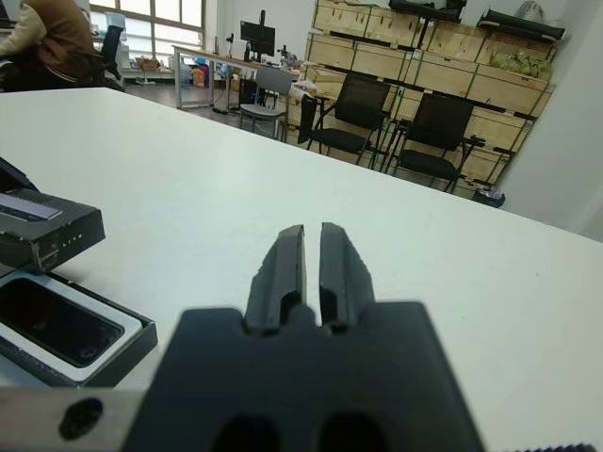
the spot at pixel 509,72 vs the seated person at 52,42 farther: The spot at pixel 509,72.
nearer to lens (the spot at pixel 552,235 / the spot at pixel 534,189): The spot at pixel 552,235.
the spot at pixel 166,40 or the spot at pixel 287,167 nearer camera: The spot at pixel 287,167.
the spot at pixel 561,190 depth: 227 cm.
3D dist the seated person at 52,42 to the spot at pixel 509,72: 340 cm.
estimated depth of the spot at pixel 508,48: 242 cm.
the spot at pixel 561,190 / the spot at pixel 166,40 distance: 549 cm.
